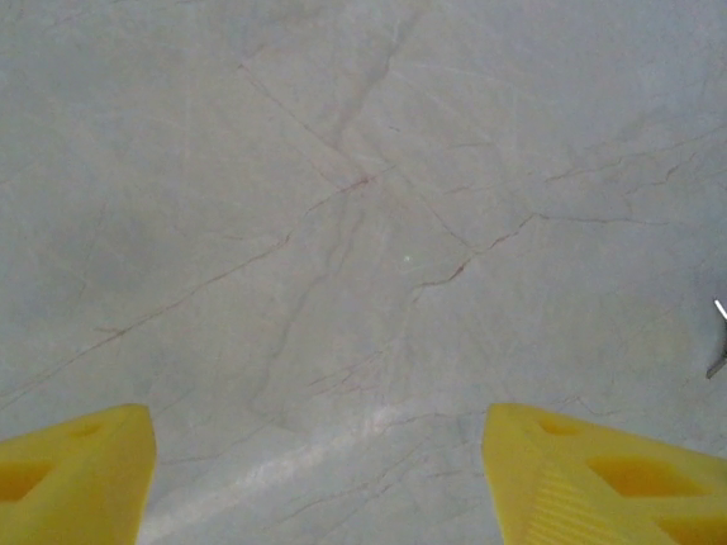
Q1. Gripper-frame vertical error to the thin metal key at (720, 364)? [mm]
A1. Down 102 millimetres

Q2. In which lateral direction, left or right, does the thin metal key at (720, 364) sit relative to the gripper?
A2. Right

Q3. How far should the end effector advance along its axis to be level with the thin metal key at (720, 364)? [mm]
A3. Approximately 140 millimetres

